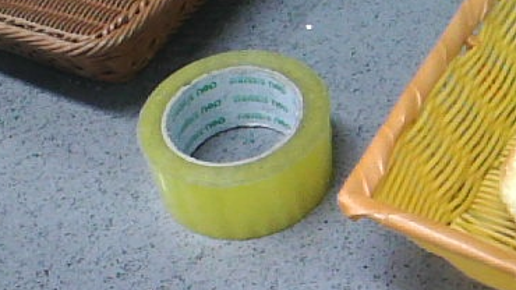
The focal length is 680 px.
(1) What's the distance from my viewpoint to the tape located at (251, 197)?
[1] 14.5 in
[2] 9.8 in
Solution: 1
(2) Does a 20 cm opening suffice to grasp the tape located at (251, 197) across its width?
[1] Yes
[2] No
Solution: 1
